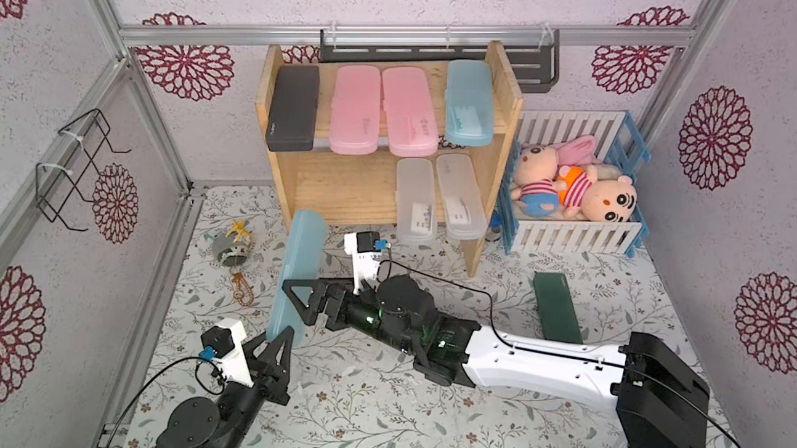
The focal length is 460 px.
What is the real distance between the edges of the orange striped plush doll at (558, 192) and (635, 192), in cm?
16.0
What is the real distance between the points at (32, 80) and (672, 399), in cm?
99.3
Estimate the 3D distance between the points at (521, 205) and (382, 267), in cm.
53.1
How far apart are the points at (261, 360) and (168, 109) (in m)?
0.749
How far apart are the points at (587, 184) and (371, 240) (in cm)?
63.1
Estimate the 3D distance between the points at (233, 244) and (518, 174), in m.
0.680
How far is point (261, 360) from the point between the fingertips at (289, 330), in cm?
7.9
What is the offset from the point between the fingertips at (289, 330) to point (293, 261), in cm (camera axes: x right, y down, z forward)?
0.6, -10.5, -0.3
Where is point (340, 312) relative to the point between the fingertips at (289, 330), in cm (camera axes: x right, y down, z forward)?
8.3, -3.8, -6.0
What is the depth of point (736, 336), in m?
0.877
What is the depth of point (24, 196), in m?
0.705
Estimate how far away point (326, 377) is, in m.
0.901
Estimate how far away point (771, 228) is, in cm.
80.2
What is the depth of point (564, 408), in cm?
86.2
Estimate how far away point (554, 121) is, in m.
1.123
